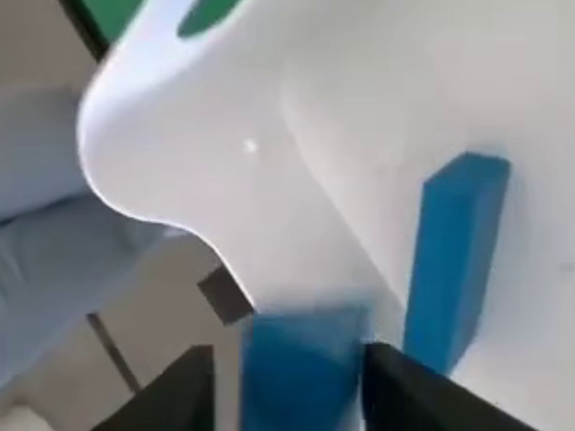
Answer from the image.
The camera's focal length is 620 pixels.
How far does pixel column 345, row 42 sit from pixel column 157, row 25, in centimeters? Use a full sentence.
The direct distance between pixel column 157, row 25 and pixel column 345, row 42 works out to 6.8 centimeters.

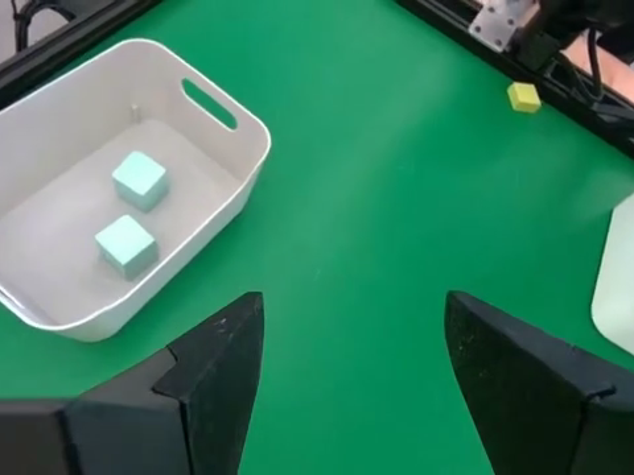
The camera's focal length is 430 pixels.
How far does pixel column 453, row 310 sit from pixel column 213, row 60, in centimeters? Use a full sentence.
The direct distance between pixel column 213, row 60 and pixel column 453, row 310 works out to 41.2 centimeters.

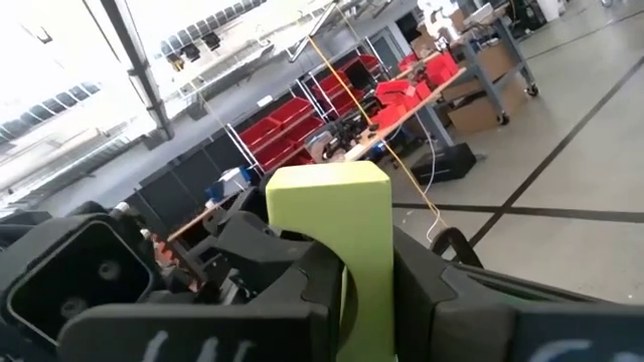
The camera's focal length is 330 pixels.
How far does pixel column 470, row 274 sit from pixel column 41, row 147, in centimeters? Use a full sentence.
The direct distance between pixel column 41, row 147 and pixel column 470, row 274 works out to 452.4 centimeters.

